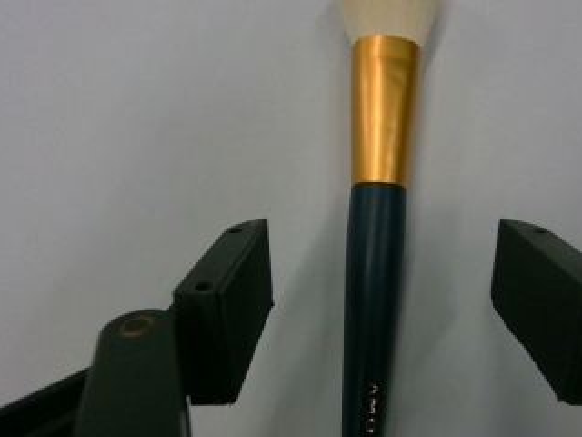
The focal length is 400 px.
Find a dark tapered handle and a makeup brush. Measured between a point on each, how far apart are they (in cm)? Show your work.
Dark tapered handle: at (375, 213), depth ≈ 11.7 cm
Makeup brush: at (386, 22), depth ≈ 12.5 cm
Offset in the image plane ≈ 6.1 cm
Depth offset = 12.5 − 11.7 = 0.8 cm
Total distance = √(offset in the image plane² + depth offset²) = √(6.1² + 0.8²) = 6.2 cm
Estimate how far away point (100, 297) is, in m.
0.130
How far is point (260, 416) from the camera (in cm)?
11.8
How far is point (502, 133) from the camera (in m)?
0.130
